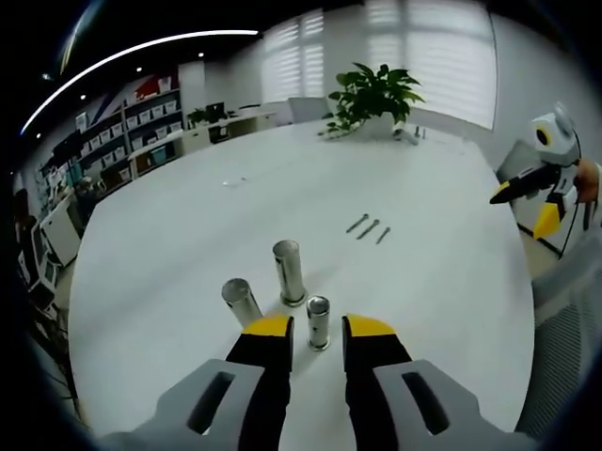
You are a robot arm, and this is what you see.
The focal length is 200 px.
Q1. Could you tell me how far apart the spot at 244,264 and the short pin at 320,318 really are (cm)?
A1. 14.0 centimetres

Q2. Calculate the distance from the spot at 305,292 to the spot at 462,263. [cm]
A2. 20.4 centimetres

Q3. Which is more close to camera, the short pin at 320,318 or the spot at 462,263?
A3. the short pin at 320,318

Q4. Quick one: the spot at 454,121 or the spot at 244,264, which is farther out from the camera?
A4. the spot at 454,121

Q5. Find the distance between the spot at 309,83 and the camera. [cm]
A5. 254.8 centimetres

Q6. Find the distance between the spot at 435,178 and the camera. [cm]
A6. 43.2 centimetres

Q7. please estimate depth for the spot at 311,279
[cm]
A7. 20.3 centimetres

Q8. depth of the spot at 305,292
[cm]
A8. 18.4 centimetres

